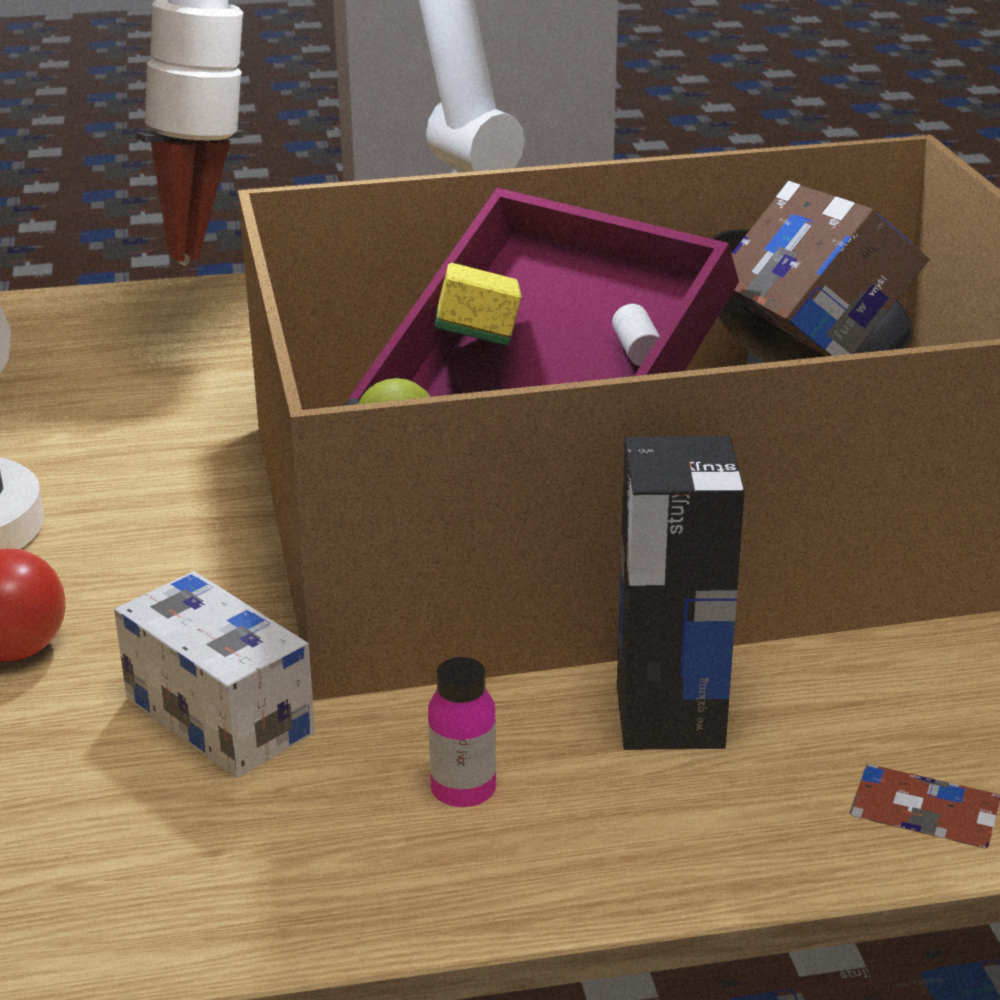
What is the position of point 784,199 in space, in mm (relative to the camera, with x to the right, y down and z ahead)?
(224, -236, 1408)

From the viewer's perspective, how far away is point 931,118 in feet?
15.269

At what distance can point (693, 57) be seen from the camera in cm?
512.4

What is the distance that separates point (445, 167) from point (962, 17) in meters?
2.388

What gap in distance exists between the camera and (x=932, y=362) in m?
1.193

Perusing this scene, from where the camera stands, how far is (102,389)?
1631 millimetres

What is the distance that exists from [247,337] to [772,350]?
0.558 meters

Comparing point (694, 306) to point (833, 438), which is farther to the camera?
point (694, 306)

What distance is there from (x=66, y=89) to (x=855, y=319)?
13.235 feet

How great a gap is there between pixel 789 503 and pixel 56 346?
2.629 feet

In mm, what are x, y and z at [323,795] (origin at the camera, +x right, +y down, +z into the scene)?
(-113, 188, 1141)

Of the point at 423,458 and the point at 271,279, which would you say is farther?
the point at 271,279

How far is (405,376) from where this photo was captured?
1393 mm

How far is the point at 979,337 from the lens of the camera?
4.886ft

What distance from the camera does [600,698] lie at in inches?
48.31

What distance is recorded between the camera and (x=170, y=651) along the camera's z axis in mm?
1155

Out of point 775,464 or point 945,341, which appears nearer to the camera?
point 775,464
